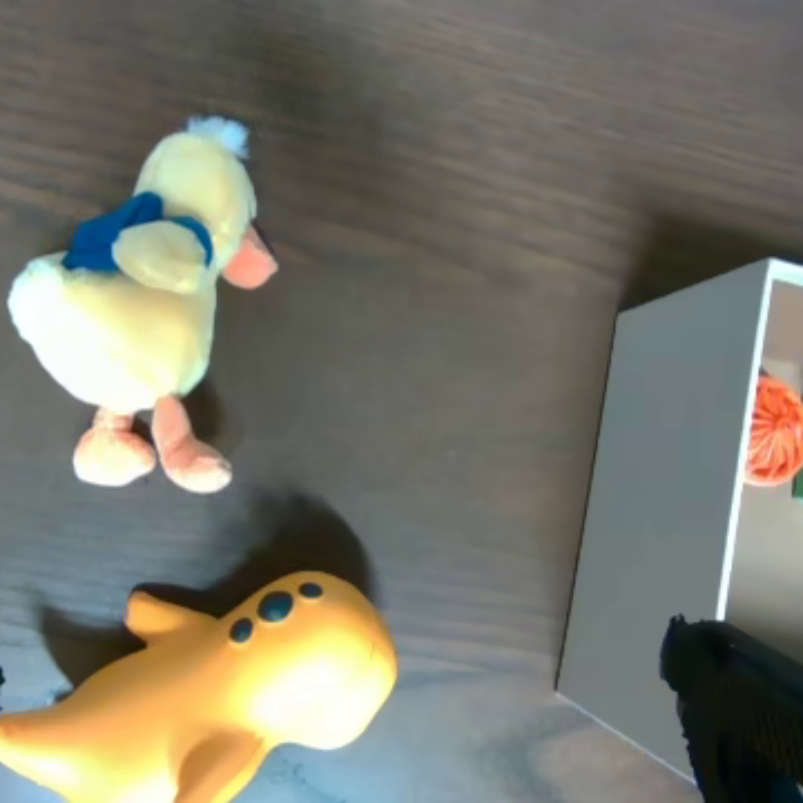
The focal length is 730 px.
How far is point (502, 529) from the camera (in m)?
0.342
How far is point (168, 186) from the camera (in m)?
0.276
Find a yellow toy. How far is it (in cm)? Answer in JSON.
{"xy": [271, 676], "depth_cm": 25.8}
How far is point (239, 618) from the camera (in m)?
0.270
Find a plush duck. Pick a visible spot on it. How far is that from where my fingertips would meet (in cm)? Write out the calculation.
Where the fingertips would meet: at (321, 660), depth ≈ 9.5 cm
Plush duck: at (112, 300), depth ≈ 26.2 cm
Forward = object depth - fingertip depth = 26.2 - 9.5 = 16.7 cm
Right of the fingertips ≈ -7.7 cm
Down from the fingertips ≈ -7.1 cm
Total distance = √(forward² + right² + down²) = √(16.7² + (-7.7)² + (-7.1)²) = 19.7 cm
